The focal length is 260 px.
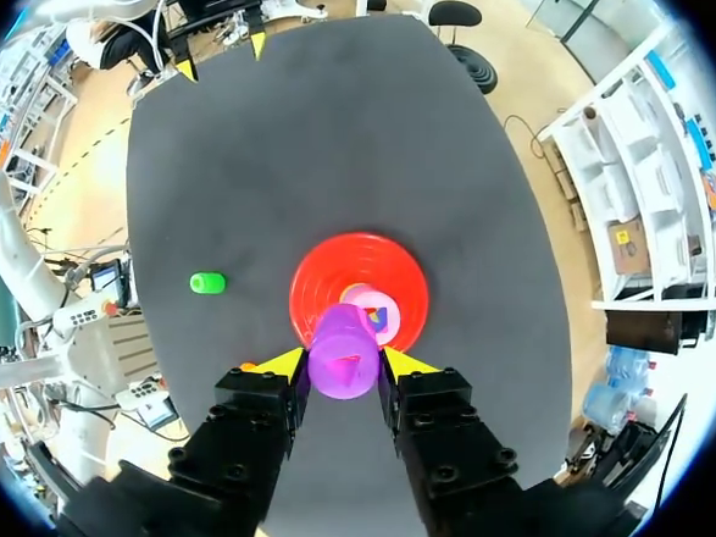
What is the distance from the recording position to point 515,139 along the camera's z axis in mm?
1160

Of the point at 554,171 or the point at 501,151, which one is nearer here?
the point at 501,151

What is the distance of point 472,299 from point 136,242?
0.54 m

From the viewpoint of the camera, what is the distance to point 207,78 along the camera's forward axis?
335 millimetres

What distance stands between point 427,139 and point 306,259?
0.25 m

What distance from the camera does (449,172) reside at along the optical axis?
0.34 m

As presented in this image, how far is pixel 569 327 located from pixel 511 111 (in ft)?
4.82

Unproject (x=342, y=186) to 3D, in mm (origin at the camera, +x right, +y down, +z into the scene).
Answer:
(-21, -109, 331)

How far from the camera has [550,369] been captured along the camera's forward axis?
1.056 ft

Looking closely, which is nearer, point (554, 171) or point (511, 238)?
point (511, 238)

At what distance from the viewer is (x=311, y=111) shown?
0.34 meters

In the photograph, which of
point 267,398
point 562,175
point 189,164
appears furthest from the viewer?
point 562,175

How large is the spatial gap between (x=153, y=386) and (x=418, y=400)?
0.60 meters

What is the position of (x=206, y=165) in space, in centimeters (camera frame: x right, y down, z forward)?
(-23.3, -15.8, 32.6)

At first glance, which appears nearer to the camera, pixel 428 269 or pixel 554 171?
pixel 428 269

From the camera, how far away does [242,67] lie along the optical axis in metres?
0.34

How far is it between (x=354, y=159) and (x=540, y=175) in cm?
138.6

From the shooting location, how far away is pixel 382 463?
12.00 inches

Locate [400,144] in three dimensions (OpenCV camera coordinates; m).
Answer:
(0.062, -0.177, 0.337)

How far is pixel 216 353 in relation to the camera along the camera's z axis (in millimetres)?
311

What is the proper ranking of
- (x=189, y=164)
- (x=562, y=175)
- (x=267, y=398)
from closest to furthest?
1. (x=267, y=398)
2. (x=189, y=164)
3. (x=562, y=175)

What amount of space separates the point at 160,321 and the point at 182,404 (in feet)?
0.46

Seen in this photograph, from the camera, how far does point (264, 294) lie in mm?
319
